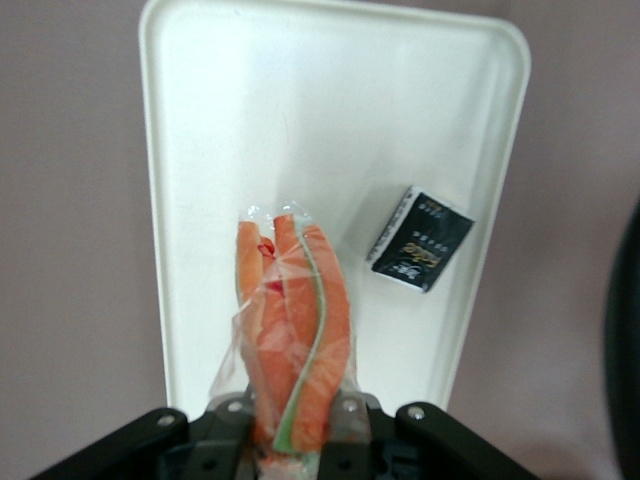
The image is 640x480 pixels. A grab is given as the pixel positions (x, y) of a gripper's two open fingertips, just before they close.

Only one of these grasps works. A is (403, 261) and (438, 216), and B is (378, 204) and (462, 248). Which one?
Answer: B

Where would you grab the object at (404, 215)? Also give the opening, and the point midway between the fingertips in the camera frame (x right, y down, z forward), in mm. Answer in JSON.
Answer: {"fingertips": [[389, 281], [453, 193]], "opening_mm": 89, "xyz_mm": [78, -1, 315]}

